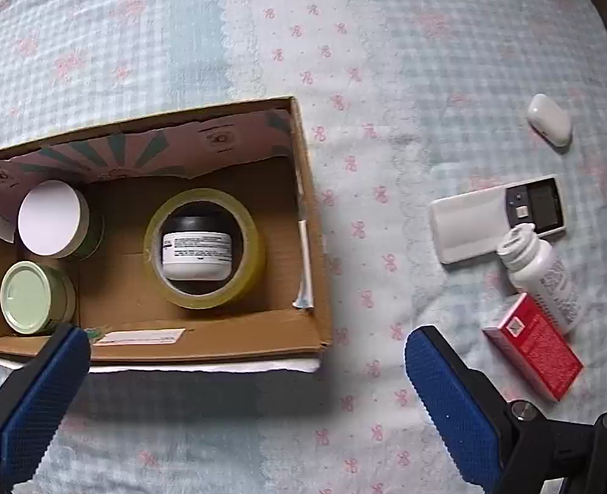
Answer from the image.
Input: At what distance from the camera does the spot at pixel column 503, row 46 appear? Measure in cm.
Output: Depth: 33.9 centimeters.
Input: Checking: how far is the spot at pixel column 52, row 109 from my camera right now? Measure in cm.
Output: Looks like 33.2 centimeters.
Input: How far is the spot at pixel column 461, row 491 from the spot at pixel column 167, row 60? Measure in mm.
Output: Estimated: 523 millimeters.
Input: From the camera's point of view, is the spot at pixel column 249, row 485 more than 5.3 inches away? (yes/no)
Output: yes
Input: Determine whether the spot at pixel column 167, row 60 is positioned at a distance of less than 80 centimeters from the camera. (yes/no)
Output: yes
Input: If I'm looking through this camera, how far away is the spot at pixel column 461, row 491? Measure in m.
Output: Its depth is about 0.284 meters.
